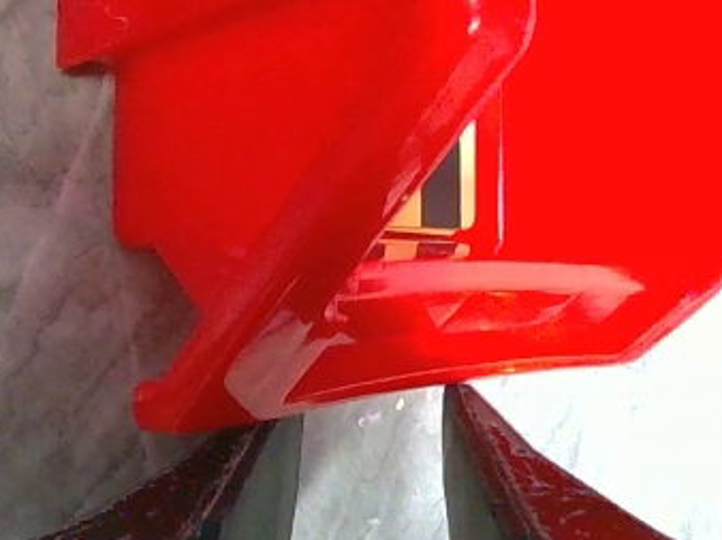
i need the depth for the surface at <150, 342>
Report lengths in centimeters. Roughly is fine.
about 13 cm
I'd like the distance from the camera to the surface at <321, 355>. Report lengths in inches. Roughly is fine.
about 4 in
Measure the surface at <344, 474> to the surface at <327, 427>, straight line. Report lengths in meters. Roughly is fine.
about 0.01 m
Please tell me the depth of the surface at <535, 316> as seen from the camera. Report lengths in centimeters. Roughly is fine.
about 15 cm
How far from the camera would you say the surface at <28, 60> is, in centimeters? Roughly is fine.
about 12 cm
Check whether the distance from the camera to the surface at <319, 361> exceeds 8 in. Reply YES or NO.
NO
